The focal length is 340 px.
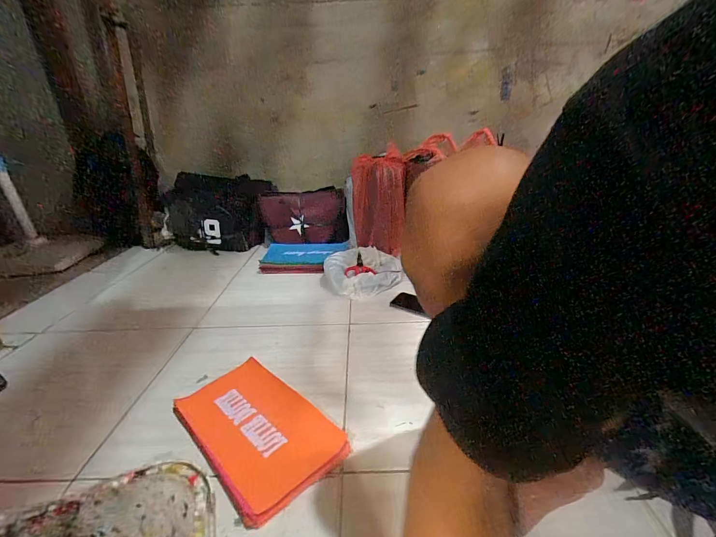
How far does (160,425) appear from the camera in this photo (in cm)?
59.2

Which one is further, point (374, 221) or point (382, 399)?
point (374, 221)

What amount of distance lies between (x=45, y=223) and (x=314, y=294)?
3.996 ft

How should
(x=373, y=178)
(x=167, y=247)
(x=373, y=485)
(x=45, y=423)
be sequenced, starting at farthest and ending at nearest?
(x=167, y=247) > (x=373, y=178) > (x=45, y=423) > (x=373, y=485)

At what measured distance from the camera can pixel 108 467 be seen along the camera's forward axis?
526mm

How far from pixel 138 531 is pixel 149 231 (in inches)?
57.00

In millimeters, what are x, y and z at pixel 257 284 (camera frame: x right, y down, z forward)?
(-332, 54, 1113)

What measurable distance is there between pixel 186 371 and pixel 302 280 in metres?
0.489

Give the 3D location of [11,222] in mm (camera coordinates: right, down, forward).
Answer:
(-1433, -189, 1388)

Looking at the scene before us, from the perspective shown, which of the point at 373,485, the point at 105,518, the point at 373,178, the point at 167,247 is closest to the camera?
the point at 105,518

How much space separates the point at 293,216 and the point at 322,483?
1.101m

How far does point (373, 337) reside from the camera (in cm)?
81.9

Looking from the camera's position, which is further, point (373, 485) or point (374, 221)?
point (374, 221)

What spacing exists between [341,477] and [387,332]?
39.0 cm

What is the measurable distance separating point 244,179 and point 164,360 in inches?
32.17

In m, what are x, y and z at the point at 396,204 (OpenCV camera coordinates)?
(0.131, -0.215, 1.134)

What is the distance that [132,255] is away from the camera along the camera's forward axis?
53.16 inches

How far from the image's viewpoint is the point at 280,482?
46.7 cm

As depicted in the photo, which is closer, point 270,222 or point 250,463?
point 250,463

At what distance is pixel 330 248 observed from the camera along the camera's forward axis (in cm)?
129.8

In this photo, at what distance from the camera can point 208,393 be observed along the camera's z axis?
0.630 m

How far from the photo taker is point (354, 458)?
0.510 metres

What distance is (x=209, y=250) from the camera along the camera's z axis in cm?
142.9
